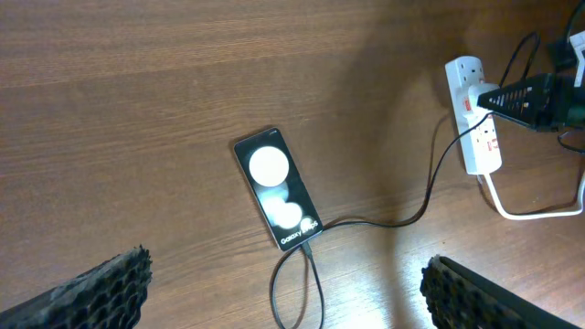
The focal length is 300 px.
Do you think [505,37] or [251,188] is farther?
[505,37]

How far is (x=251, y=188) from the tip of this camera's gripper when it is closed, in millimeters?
320

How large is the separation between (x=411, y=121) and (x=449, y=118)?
0.082 m

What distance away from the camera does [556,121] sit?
38.4cm

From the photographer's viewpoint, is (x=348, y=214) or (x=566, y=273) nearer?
(x=348, y=214)

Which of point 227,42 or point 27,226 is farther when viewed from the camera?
point 227,42

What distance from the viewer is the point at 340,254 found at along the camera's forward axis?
1.474ft

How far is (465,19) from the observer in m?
0.556

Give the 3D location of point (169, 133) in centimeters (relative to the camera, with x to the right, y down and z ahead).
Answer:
(-16.3, -4.1, 39.0)

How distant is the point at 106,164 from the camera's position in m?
0.367

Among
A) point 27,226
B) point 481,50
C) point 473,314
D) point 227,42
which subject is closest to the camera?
point 473,314

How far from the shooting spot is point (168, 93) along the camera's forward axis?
1.290ft

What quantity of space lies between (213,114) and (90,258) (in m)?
0.233

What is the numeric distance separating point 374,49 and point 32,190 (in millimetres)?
513

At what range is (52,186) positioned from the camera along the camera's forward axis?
13.72 inches

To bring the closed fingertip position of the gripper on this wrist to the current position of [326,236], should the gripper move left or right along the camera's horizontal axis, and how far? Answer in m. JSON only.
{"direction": "right", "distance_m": 0.052}

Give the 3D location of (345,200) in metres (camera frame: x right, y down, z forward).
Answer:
(0.081, 0.055, 0.457)

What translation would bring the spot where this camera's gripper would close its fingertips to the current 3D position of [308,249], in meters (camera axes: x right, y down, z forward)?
(0.024, 0.089, 0.336)

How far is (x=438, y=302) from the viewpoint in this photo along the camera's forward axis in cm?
9.3

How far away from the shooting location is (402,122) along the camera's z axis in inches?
19.58

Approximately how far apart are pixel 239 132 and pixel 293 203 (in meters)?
0.125

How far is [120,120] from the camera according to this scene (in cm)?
37.4

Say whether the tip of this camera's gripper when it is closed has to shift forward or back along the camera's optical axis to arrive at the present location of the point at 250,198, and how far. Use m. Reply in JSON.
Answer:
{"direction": "forward", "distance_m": 0.321}

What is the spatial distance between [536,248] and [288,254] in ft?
1.653

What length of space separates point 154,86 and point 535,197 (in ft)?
2.324

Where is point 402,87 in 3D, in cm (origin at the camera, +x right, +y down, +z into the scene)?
(18.6, -13.2, 50.2)

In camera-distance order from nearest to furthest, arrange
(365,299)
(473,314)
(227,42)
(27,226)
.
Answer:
1. (473,314)
2. (27,226)
3. (227,42)
4. (365,299)
